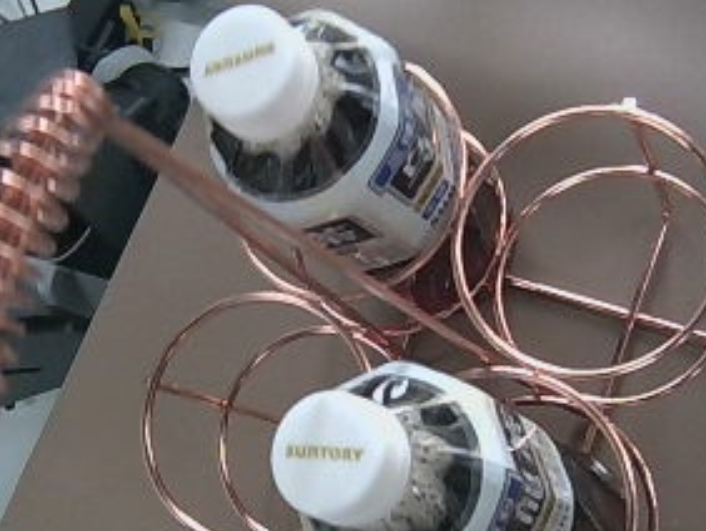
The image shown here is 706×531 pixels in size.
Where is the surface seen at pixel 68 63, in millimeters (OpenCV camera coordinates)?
(-141, -99, 589)

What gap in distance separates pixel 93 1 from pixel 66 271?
15.5 cm

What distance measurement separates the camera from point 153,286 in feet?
1.792

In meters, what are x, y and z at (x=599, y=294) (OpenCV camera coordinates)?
(0.100, 0.012, 0.474)

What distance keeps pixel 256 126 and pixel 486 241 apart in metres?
0.196

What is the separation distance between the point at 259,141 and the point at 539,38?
0.758 ft

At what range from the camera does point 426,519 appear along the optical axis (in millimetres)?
281

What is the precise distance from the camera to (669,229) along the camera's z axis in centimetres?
47.1

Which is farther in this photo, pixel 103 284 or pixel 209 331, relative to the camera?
pixel 103 284

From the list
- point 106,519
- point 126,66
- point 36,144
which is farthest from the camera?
point 126,66

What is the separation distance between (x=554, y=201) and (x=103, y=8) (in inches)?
12.57

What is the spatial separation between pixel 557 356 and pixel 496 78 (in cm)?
12.6

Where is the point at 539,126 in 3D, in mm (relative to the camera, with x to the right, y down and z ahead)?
(77, -57, 487)

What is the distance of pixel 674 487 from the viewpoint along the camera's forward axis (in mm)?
444

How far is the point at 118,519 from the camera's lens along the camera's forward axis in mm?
522

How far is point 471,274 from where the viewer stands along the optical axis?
1.559 feet

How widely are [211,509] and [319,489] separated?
0.838ft

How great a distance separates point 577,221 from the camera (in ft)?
1.590

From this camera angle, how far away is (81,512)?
530mm

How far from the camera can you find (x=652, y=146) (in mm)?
482

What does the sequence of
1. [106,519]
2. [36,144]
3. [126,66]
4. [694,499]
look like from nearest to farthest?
1. [36,144]
2. [694,499]
3. [106,519]
4. [126,66]

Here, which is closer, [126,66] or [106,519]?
[106,519]
